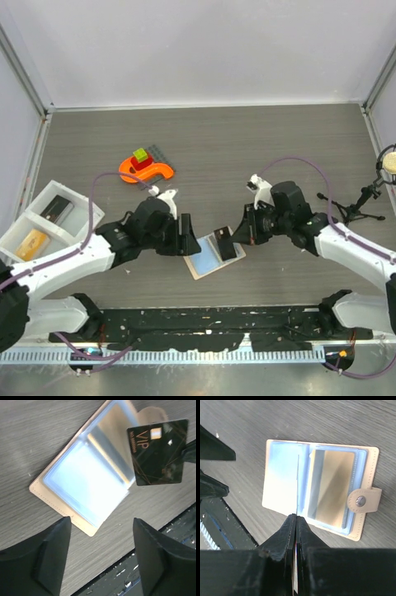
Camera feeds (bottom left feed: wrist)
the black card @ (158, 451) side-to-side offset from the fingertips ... 58 millimeters right
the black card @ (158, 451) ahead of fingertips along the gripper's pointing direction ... 68 millimeters
